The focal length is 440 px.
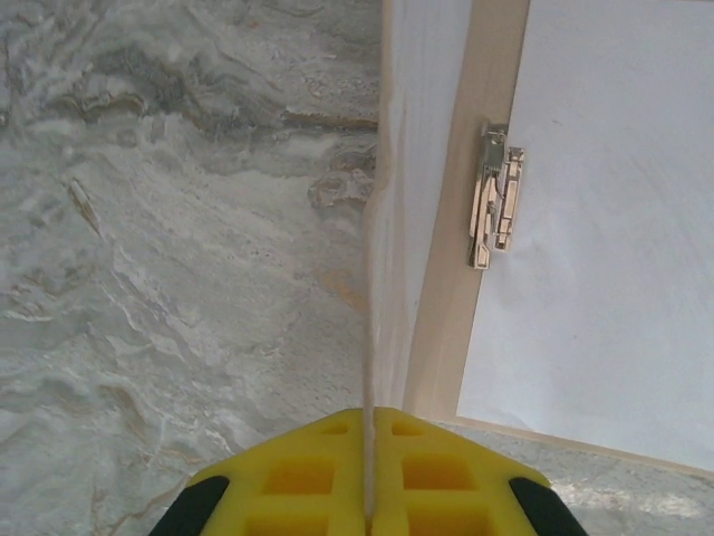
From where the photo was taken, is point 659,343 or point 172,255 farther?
point 172,255

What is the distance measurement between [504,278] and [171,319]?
0.794 ft

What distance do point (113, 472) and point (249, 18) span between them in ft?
1.173

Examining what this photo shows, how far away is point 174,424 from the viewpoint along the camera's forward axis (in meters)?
0.320

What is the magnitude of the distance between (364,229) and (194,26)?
21.0 centimetres

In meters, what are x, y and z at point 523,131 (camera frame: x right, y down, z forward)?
(0.110, -0.094, 0.297)

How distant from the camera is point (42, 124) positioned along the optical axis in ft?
1.146

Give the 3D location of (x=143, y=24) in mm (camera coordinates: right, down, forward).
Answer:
(-173, -193, 342)

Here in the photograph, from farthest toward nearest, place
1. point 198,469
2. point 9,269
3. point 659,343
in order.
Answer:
point 9,269 → point 198,469 → point 659,343

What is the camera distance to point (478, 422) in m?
0.290

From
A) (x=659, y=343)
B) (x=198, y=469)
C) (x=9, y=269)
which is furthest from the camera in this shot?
(x=9, y=269)

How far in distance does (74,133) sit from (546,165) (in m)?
0.359

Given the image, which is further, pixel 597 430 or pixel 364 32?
pixel 364 32

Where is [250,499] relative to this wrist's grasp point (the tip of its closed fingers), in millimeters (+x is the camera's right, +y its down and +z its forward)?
(-16, -4, -35)

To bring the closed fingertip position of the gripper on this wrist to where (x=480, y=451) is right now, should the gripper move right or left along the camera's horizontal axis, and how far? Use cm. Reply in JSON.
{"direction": "right", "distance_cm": 1.8}

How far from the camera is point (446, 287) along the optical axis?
0.967 feet

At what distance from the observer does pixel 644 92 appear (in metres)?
0.287

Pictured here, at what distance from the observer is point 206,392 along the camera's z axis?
31.8cm

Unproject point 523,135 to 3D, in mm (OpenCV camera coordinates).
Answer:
(110, -91, 297)

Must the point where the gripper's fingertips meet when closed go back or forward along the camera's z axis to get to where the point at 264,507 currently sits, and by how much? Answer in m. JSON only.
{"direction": "back", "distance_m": 0.036}

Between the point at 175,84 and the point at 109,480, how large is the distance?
0.999 ft

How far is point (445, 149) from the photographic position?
296 mm

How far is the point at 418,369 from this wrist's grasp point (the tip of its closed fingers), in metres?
0.203

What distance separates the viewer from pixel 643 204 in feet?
0.931

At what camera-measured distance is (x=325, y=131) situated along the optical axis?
31.7 centimetres

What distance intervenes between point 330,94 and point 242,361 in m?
0.204
